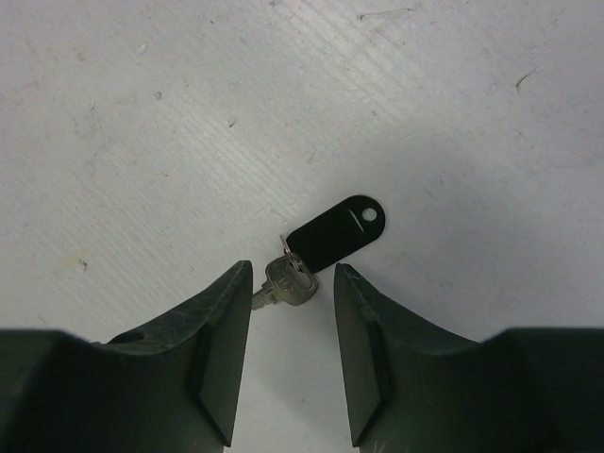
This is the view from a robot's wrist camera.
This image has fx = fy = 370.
What is the distance between the black-tag key at pixel (321,243) and the spot at (533,74), measured point to point in millimeters? Format: JSON
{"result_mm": 105}
From where this photo was taken, how far away is the black-tag key at pixel (321,243) in millimeters? Format: JSON
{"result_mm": 166}
Give me the difference in range between the spot at (25,245) and the spot at (255,93), the first being farther. Give it in millimeters. Format: JSON
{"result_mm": 46}
Depth of the spot at (533,74) from the viewer in millimeters? Format: JSON
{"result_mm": 136}
What's the range from the camera to the spot at (263,274) in millimeters? Format: JSON
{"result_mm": 178}
How far does the spot at (141,63) lie from the point of view of this shot in millimeters? Format: JSON
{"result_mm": 168}
What's the depth of the spot at (34,92) in this frame in millimeters? Format: JSON
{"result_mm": 184}
